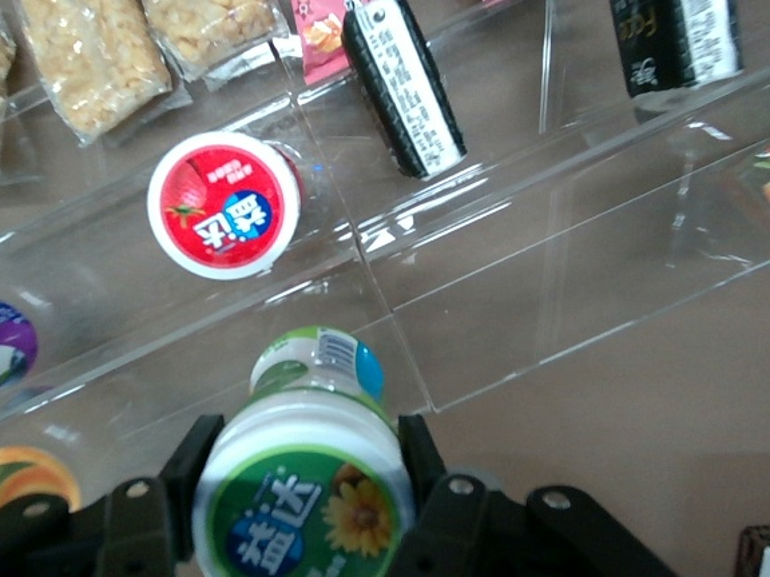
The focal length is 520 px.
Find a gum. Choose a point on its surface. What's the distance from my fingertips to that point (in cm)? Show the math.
Where the fingertips would meet: at (315, 434), depth ≈ 15.5 cm
Gum: at (304, 489), depth ≈ 11.8 cm
Ahead = object depth - fingertip depth = 11.8 - 15.5 = -3.7 cm
Right of the fingertips ≈ 0.0 cm
Down from the fingertips ≈ 0.0 cm
Distance = sqrt(ahead^2 + right^2 + down^2) = sqrt((-3.7)^2 + 0.0^2 + 0.0^2) = 3.7 cm
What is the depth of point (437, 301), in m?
0.366
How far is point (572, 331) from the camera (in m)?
0.372
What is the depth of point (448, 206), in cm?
35.5
